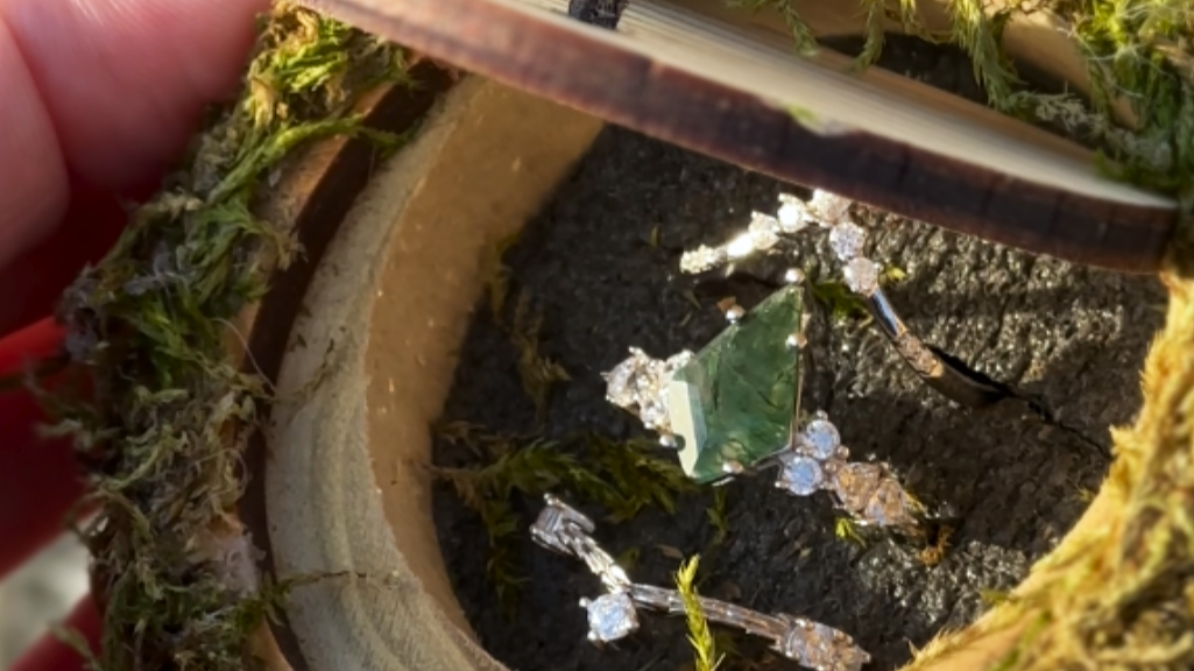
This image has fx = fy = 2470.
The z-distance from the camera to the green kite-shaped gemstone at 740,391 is 13 cm.
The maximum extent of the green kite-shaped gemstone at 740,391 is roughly 1 cm.
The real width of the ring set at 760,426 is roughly 2 cm.
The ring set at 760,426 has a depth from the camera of 13 cm.
